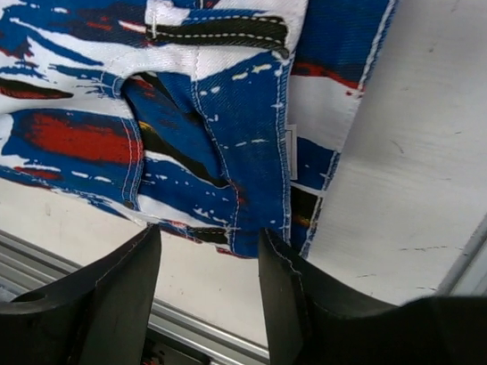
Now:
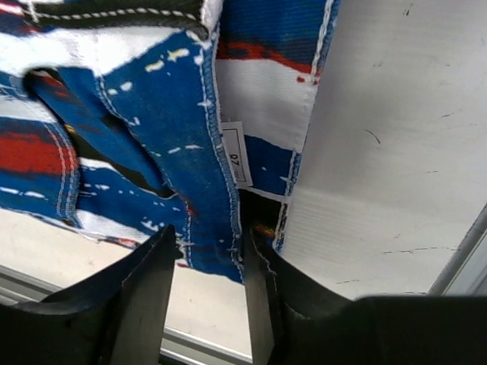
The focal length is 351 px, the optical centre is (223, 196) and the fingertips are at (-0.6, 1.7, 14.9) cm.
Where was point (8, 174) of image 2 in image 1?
[80, 161]
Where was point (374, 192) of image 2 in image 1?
[395, 194]
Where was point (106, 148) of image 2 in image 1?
[178, 140]
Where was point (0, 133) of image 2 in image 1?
[78, 125]
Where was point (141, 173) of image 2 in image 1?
[203, 164]
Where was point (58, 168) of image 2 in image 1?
[125, 158]
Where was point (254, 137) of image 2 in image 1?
[304, 139]
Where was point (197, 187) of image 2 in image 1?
[254, 177]
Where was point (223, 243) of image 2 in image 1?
[274, 223]
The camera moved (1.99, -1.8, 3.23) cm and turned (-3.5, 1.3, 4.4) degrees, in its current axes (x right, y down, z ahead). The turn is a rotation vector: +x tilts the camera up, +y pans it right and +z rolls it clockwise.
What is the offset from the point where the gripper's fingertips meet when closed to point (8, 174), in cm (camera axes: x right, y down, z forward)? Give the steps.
Same point in image 1: (80, 161)
Lens distortion: small
Without the rotation = (80, 161) rotated by (3.5, -1.3, -4.4) degrees = (66, 150)
Shift in x = 66 − 8 = 58 px
Pixels from centre = 66 − 223 = -157 px
Depth = (focal length × move right − pixels from centre × move ahead) ÷ shift = (351 × 1.99 − (-157) × 3.23) ÷ 58 = (698.49 − (-507.11)) ÷ 58 = 1205.6 ÷ 58 = 20.8 cm
Right of the camera = (x − centre x) × depth ÷ focal length = (8 − 223) × 20.8 ÷ 351 = -12.7 cm
Down from the camera = (y − centre y) × depth ÷ focal length = (174 − 196) × 20.8 ÷ 351 = -1.3 cm
Offset = (right, down, depth) − fingertips = (-12.7, -1.3, 20.8) − (-0.6, 1.7, 14.9) = (-12.1, -3.0, 5.9) cm
Between the fingers? no
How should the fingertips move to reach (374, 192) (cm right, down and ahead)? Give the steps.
Same point in image 1: (395, 194)
Lens distortion: small
Without the rotation = (395, 194) rotated by (3.5, -1.3, -4.4) degrees = (384, 160)
Shift in y = 160 − 192 = -32 px
Pixels from centre = 160 − 196 = -36 px
Depth = (focal length × move down − pixels from centre × move ahead) ÷ shift = (351 × (-1.8) − (-36) × 3.23) ÷ (-32) = (-631.8 − (-116.28)) ÷ (-32) = -515.52 ÷ (-32) = 16.1 cm
Right of the camera = (x − centre x) × depth ÷ focal length = (374 − 223) × 16.1 ÷ 351 = 6.9 cm
Down from the camera = (y − centre y) × depth ÷ focal length = (192 − 196) × 16.1 ÷ 351 = -0.2 cm
Offset = (right, down, depth) − fingertips = (6.9, -0.2, 16.1) − (-0.6, 1.7, 14.9) = (7.5, -1.9, 1.2) cm
Between the fingers? no
